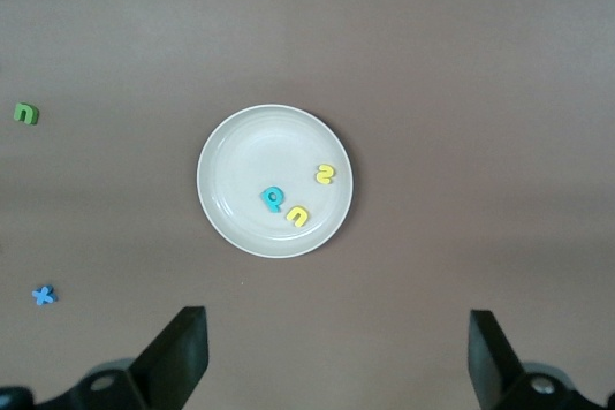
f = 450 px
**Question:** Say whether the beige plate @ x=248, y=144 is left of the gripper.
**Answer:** yes

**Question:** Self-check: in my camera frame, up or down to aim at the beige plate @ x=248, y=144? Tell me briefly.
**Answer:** Direction: up.

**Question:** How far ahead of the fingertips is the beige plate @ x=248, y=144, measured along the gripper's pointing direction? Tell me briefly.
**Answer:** Roughly 41.7 centimetres.

